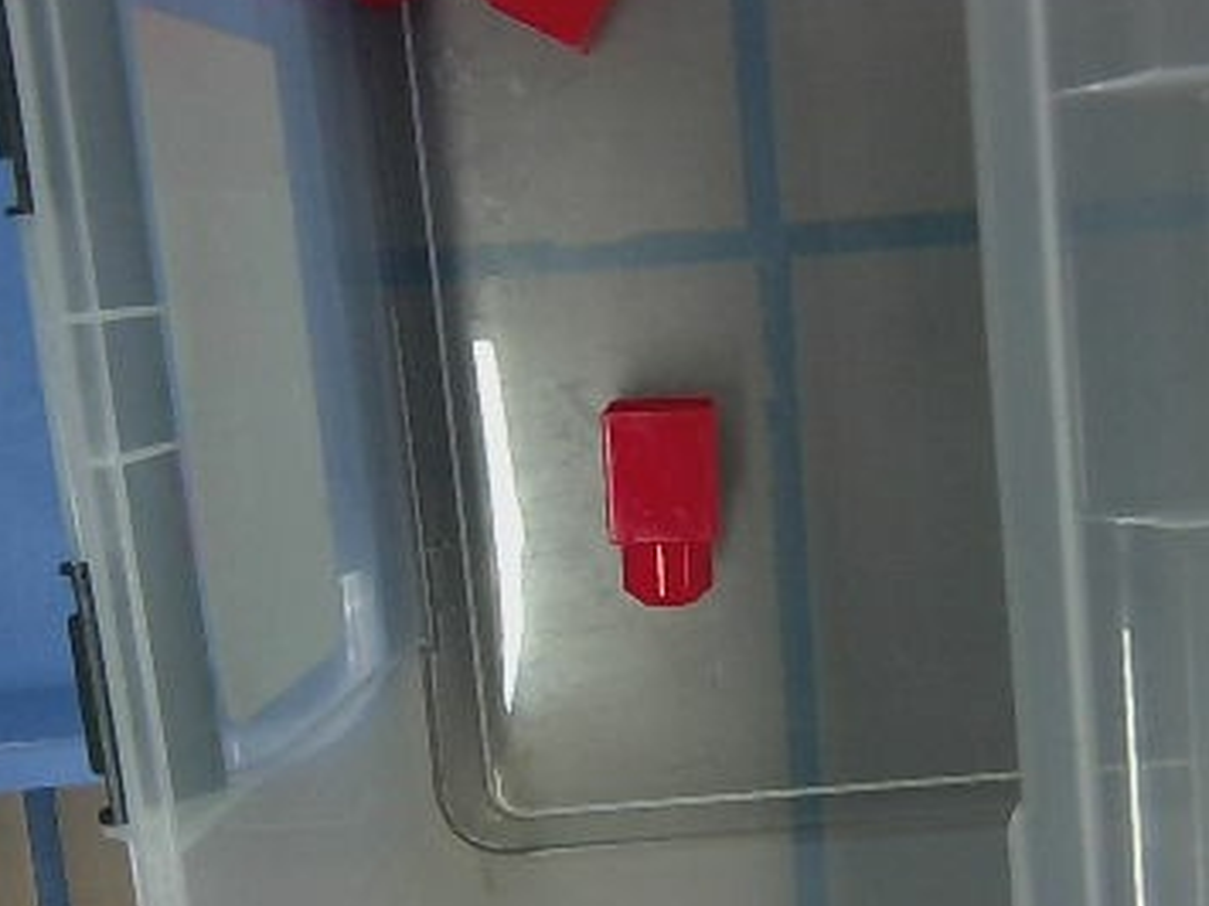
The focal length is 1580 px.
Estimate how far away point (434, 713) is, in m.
0.48
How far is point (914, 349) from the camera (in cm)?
46.0
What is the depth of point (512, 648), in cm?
47.6
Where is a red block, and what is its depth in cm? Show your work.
Pixel: (655, 444)
Endpoints: (660, 400), (660, 604)
Size in pixels = 604 - 400 = 204 px
Physical size ≈ 5.8 cm
Distance = focal length · physical size / size in pixels = 1580 · 5.8 / 204 = 44.9 cm
